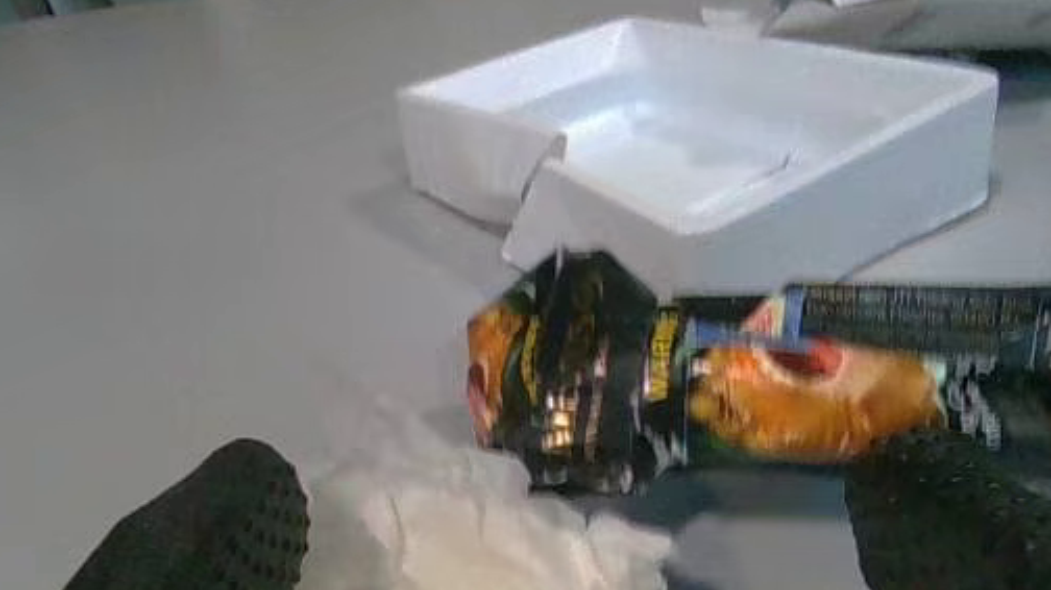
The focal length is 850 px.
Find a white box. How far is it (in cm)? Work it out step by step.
Pixel: (732, 163)
Edges: (404, 128), (986, 195)
Size in the image = sqrt((986 - 404)**2 + (195 - 128)**2) = 586 px
True size ~ 18.1 cm
Depth = focal length * true size / size in the image = 850 * 18.1 / 586 = 26.3 cm
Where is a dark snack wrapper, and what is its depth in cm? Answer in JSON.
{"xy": [612, 384], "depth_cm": 14.7}
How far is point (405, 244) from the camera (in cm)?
27.5
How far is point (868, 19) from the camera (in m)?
0.26
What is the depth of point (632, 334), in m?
0.15
